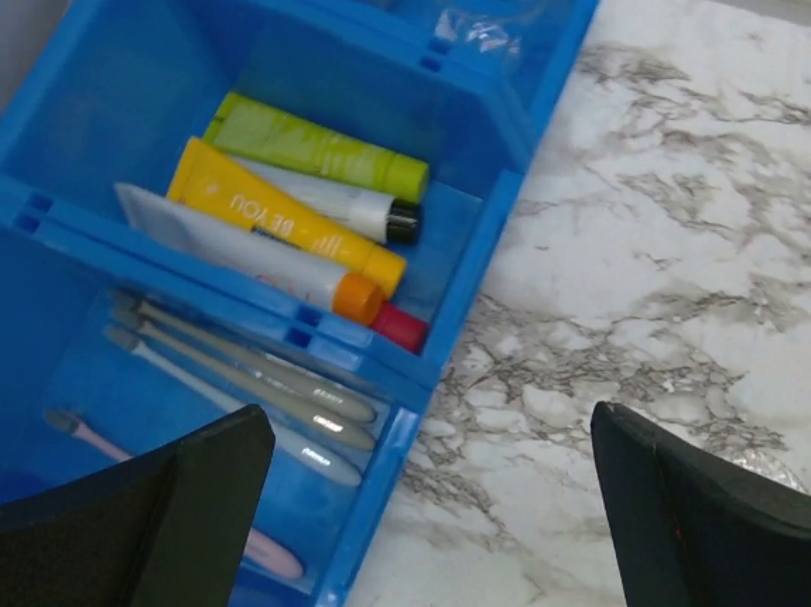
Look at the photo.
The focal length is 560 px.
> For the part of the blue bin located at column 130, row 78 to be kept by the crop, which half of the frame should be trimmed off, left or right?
right
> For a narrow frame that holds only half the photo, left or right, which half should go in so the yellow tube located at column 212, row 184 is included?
left
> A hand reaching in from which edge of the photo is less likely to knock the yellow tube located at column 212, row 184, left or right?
right
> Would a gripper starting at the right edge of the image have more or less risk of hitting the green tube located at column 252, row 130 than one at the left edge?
less
